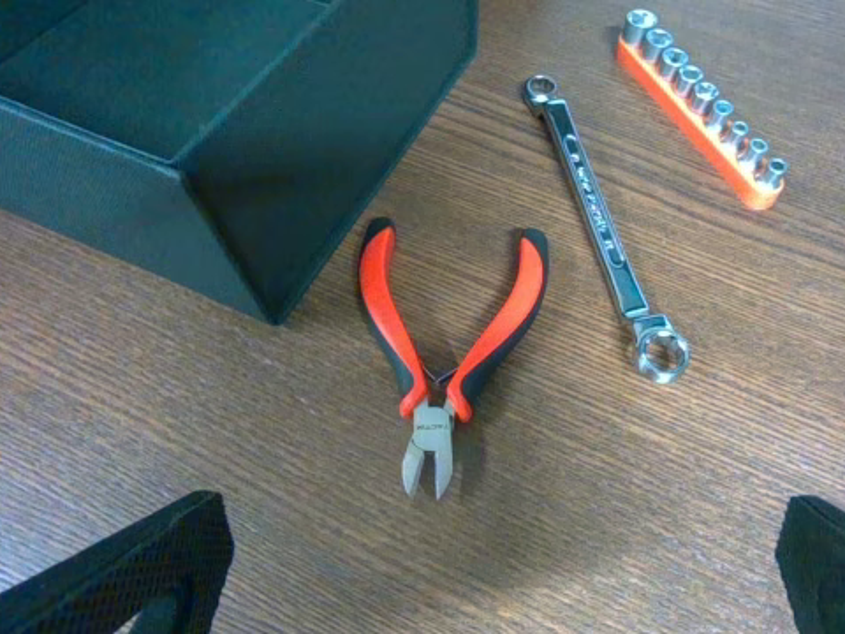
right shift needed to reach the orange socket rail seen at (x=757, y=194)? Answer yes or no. yes
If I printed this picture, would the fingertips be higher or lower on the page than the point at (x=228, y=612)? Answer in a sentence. In the picture, the fingertips appear higher than the point at (x=228, y=612).
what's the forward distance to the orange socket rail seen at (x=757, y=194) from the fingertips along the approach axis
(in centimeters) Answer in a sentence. Along where the gripper points, the separation between its tips and the orange socket rail seen at (x=757, y=194) is 17.6 cm.
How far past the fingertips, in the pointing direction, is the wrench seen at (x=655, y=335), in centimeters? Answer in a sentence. The fingertips would draw level with the wrench seen at (x=655, y=335) after a forward move of 11.4 cm.
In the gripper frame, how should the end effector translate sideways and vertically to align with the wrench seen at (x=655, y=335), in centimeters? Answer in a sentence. The in-plane displacement from the gripper axis to the wrench seen at (x=655, y=335) amounts to 5.4 cm to the right and 2.2 cm down.
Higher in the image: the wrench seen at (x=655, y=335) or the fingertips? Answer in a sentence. In the image, the wrench seen at (x=655, y=335) appears higher than the fingertips.
